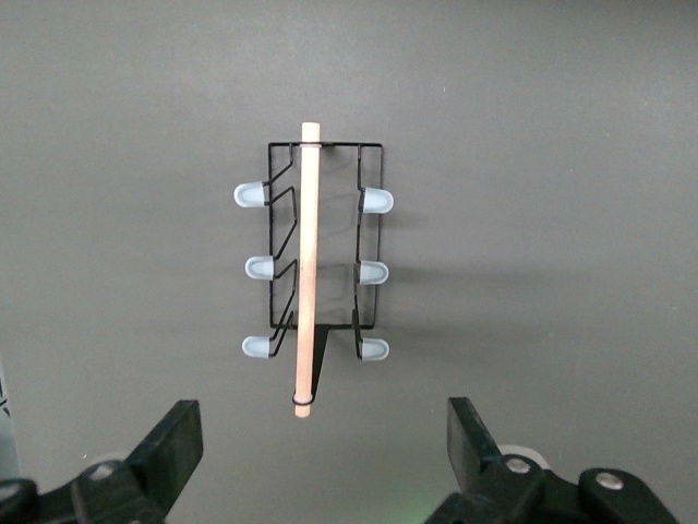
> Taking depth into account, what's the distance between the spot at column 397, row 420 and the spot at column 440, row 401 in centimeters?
Around 6.3 centimeters
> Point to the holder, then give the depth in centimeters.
column 259, row 268, 36.3 centimeters
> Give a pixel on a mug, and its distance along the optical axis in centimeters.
The camera can't see the mug from here.
